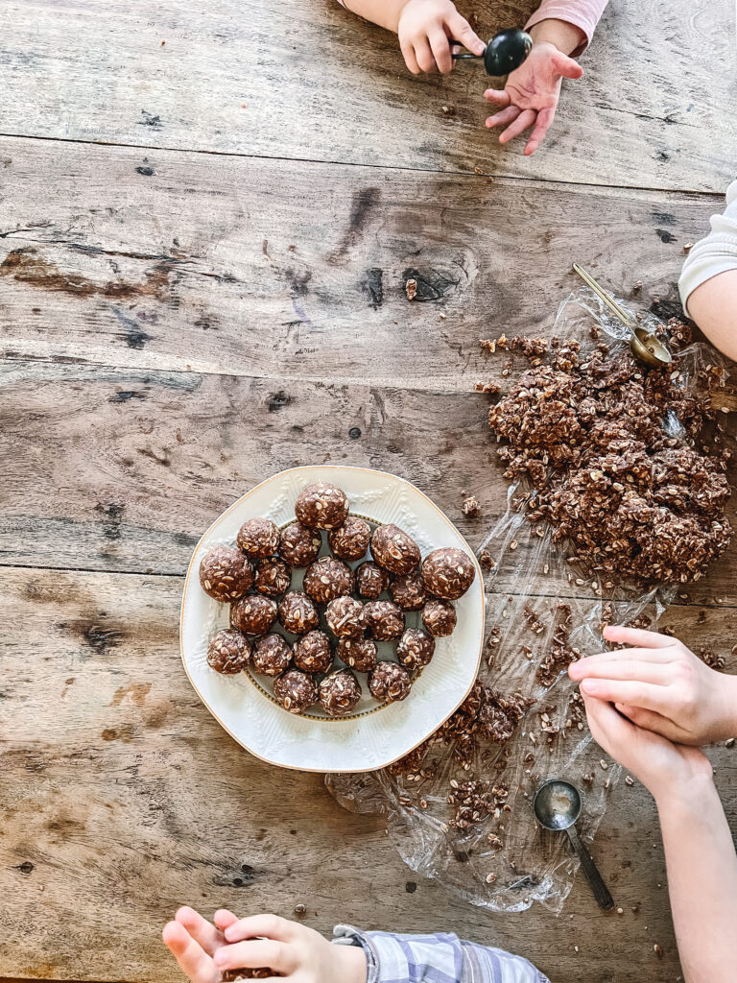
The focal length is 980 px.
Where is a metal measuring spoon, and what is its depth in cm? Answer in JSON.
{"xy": [564, 817], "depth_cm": 89.1}
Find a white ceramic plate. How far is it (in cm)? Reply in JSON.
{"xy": [368, 719], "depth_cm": 86.6}
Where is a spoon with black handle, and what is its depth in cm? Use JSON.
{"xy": [501, 51], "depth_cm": 85.7}
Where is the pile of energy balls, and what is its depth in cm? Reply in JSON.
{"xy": [331, 604], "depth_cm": 83.6}
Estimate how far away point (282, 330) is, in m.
0.93
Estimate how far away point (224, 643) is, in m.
0.84
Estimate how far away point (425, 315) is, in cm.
93.5
